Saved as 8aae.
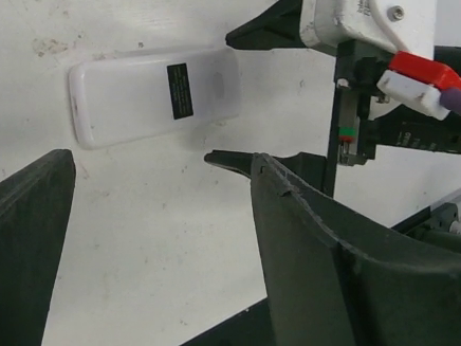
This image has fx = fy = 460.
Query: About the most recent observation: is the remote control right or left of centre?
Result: left
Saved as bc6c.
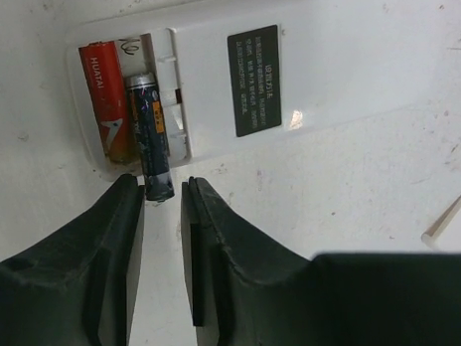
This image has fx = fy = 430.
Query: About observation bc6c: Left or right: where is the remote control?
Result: right
